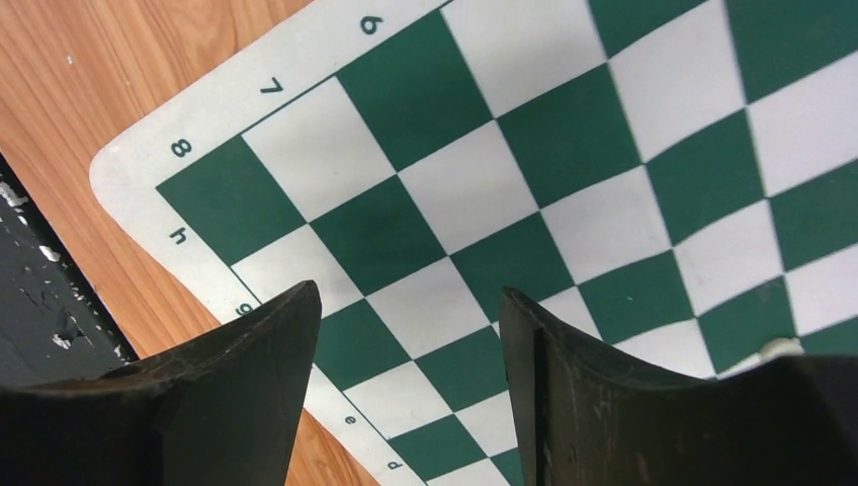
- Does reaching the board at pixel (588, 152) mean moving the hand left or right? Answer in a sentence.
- Relative to the end effector, the board falls on the right.
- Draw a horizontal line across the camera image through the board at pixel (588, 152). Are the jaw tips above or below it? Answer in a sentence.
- The jaw tips appear below the board at pixel (588, 152) in the camera image.
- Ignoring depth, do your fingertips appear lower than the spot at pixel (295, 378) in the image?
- No.
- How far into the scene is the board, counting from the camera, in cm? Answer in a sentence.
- Looking through the camera, the board is about 14.6 centimeters away.
